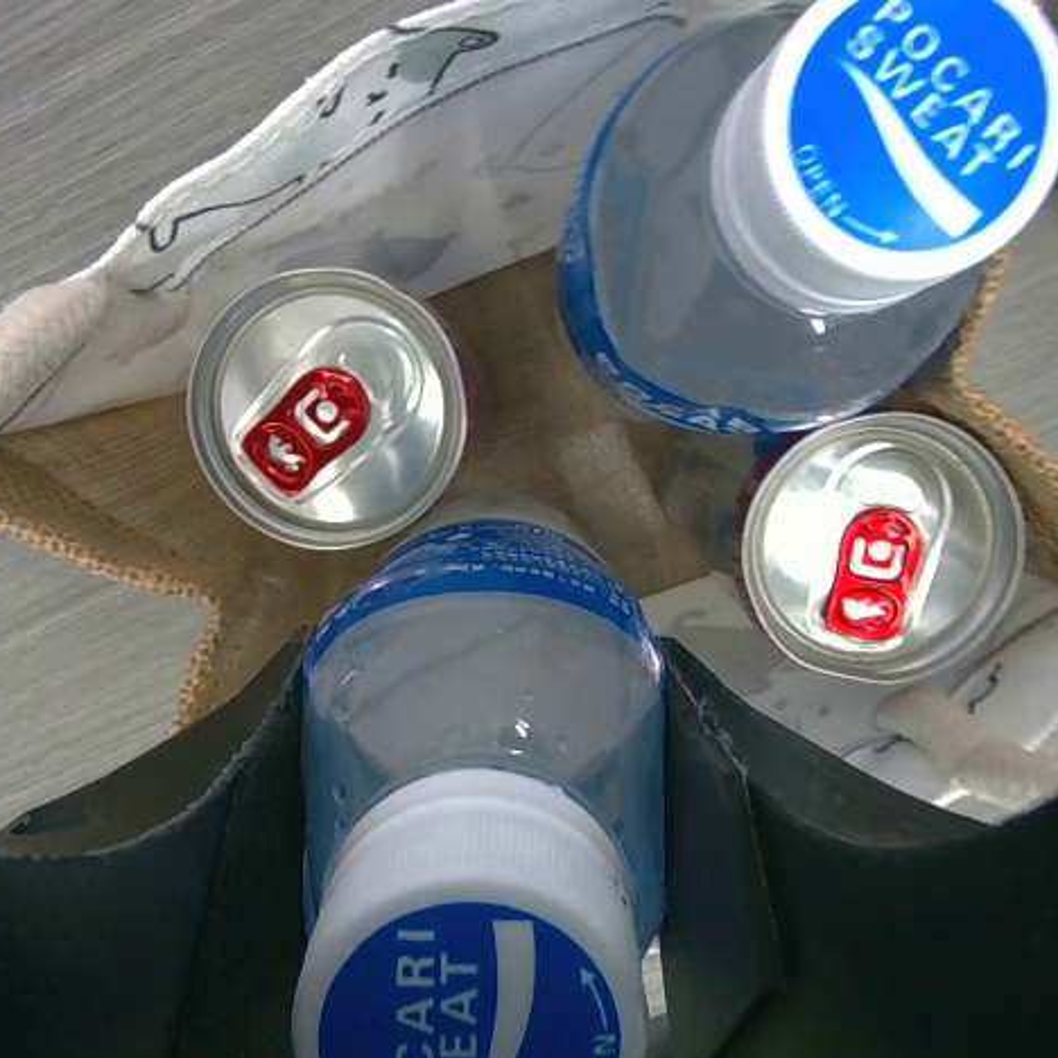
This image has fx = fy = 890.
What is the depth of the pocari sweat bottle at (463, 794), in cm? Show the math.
Real span ≈ 4.5 cm
Opposite edges: (306, 794), (661, 794)
Span in pixels = 661 - 306 = 355 px
Distance = focal length * real span / span in pixels = 890 * 4.5 / 355 = 11.3 cm
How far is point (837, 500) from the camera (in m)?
0.162
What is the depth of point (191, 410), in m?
0.160
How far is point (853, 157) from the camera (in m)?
0.083
